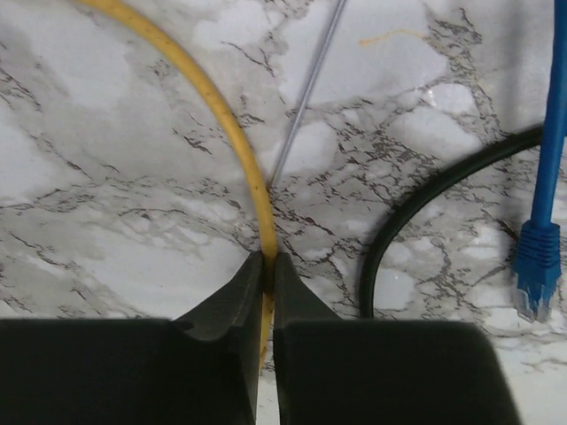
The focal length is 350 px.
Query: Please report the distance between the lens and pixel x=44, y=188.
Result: around 15.1 centimeters
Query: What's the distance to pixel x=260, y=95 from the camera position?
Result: around 13.0 centimeters
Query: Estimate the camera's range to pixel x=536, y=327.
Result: around 15.3 centimeters
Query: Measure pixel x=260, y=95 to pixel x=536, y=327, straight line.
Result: around 15.6 centimeters
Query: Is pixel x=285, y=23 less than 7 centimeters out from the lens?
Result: no
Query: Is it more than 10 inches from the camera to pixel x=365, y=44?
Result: no
